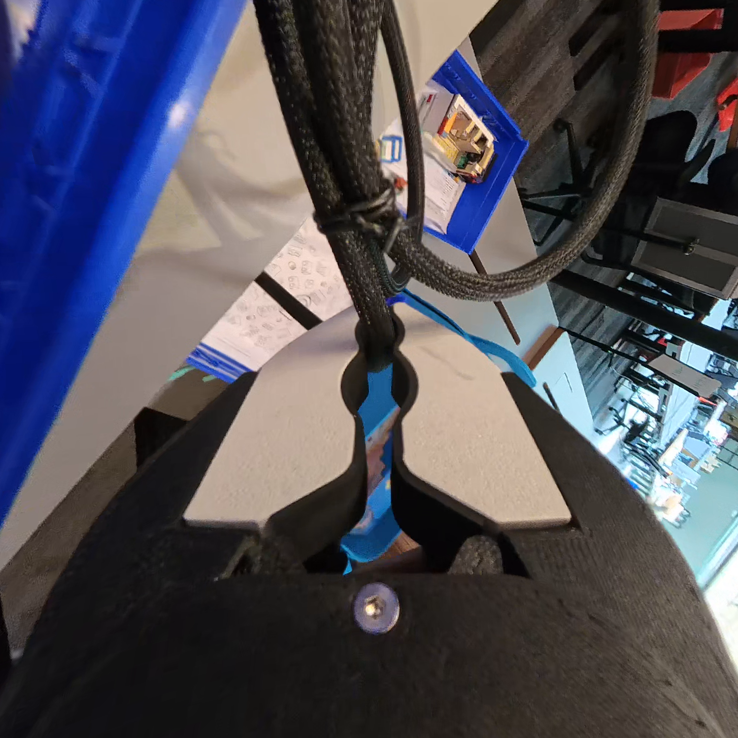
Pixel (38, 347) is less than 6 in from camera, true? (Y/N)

Y

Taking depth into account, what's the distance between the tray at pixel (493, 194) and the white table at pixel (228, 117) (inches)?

~24.8 in

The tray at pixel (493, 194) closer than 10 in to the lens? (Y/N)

N

